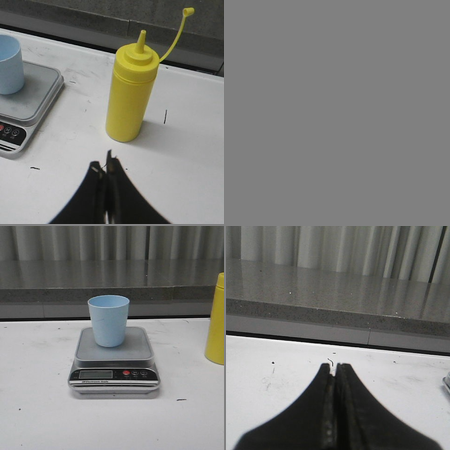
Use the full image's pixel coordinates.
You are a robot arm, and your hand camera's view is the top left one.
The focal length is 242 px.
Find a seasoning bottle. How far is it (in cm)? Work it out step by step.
Pixel: (132, 96)
Edge pixels: (115, 56), (156, 75)
Size in the image = sqrt((156 - 115)^2 + (75 - 56)^2) = 45 px
True size: about 6.2 cm
Depth = focal length * true size / size in the image = 242 * 6.2 / 45 = 33.3 cm
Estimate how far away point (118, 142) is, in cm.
43.4
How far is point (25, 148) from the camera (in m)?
0.412
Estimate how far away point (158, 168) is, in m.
0.405
